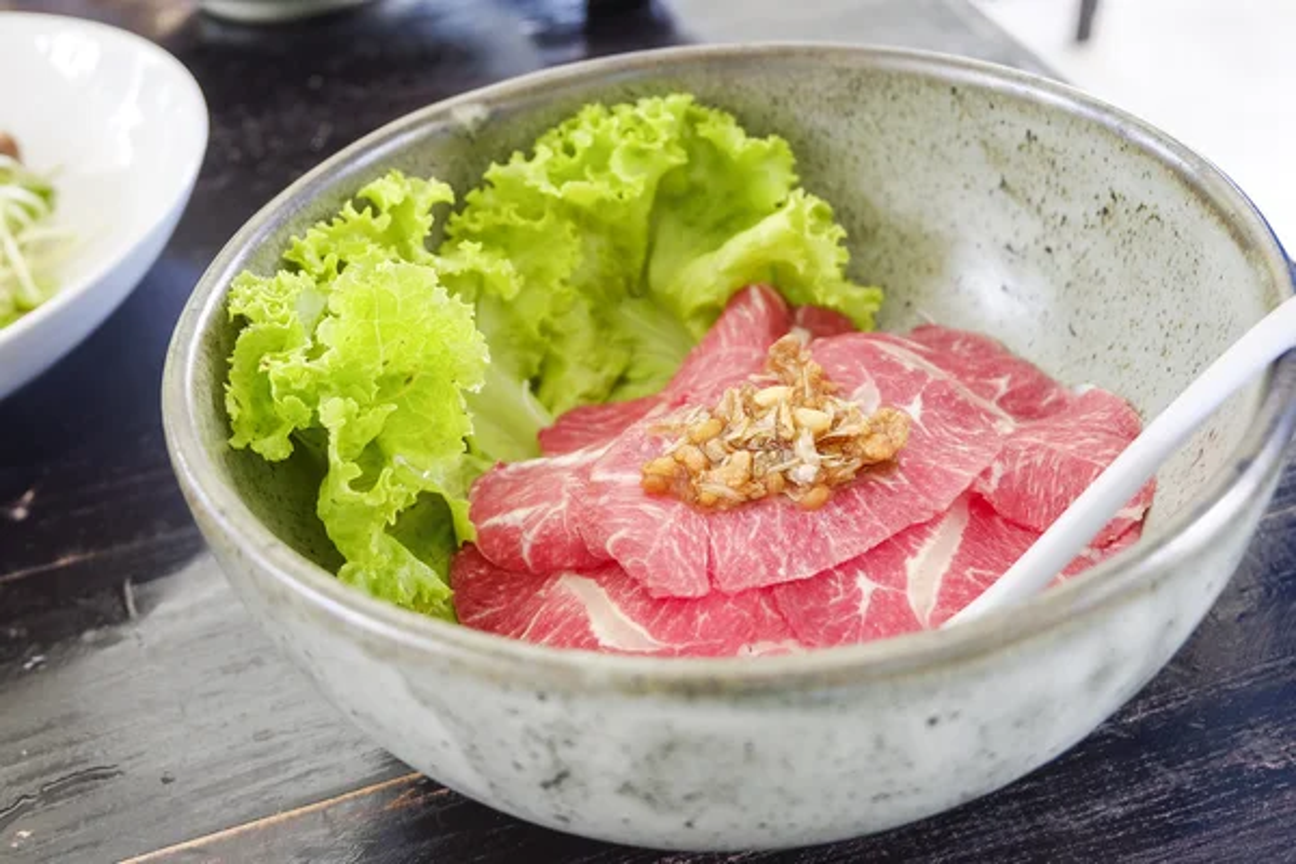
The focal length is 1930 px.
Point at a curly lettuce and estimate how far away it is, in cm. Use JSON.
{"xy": [510, 316], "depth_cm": 35.6}
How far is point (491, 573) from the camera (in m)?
0.32
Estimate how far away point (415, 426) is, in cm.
31.1
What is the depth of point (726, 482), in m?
0.30
